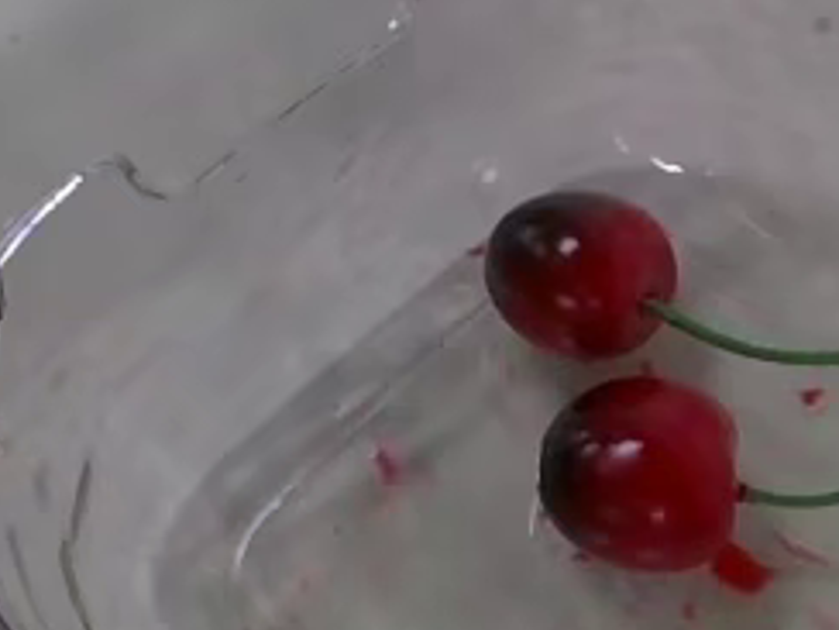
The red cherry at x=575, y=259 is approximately 1.2in in width.
